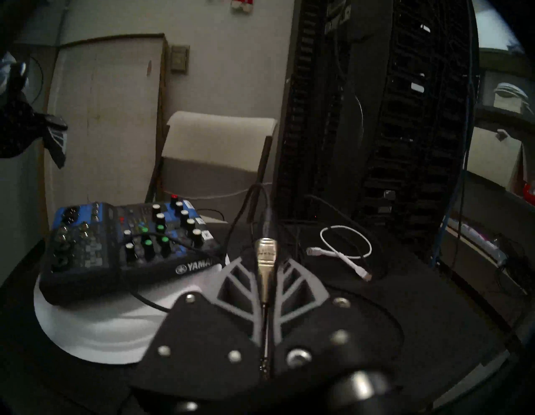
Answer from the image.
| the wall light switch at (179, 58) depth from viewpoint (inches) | 35 |
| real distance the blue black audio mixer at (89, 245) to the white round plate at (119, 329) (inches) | 4 |
